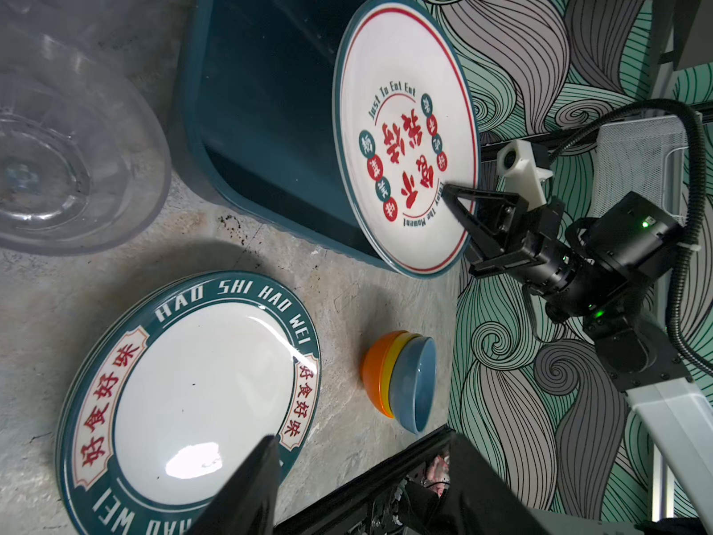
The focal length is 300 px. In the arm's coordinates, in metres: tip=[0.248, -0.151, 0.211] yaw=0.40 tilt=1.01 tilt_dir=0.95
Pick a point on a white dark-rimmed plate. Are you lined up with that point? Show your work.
White dark-rimmed plate: pixel (199, 377)
Where the gripper would land if lowered vertically: (141, 356)
Gap right in the image ≈ 0.043 m
Gap up in the image ≈ -0.028 m
Image right, in the arm's axes = (cos(yaw), sin(yaw)) = (cos(0.40), sin(0.40)) = (0.921, 0.389)
Image up, in the arm's axes = (-sin(yaw), cos(yaw)) = (-0.389, 0.921)
Move = gap right · image right + gap up · image up = 0.043 · (0.921, 0.389) + (-0.028) · (-0.389, 0.921) = (0.050, -0.009) m
Goal = tip + move = (0.248, -0.151) + (0.050, -0.009) = (0.298, -0.160) m
Distance to move = √(0.050² + (-0.009)²) = 0.051 m
Lined up (within 0.02 m)? 0.051 ≥ 0.02, so no
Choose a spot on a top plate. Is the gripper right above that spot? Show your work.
Top plate: pixel (401, 99)
Where the gripper would land if lowered vertically: (141, 356)
Gap right in the image ≈ 0.144 m
Gap up in the image ≈ 0.184 m
Image right, in the arm's axes = (cos(yaw), sin(yaw)) = (cos(0.40), sin(0.40)) = (0.921, 0.389)
Image up, in the arm's axes = (-sin(yaw), cos(yaw)) = (-0.389, 0.921)
Move = gap right · image right + gap up · image up = 0.144 · (0.921, 0.389) + 0.184 · (-0.389, 0.921) = (0.061, 0.225) m
Goal = tip + move = (0.248, -0.151) + (0.061, 0.225) = (0.309, 0.074) m
Distance to move = √(0.061² + 0.225²) = 0.233 m
Lined up (within 0.02 m)? 0.233 ≥ 0.02, so no
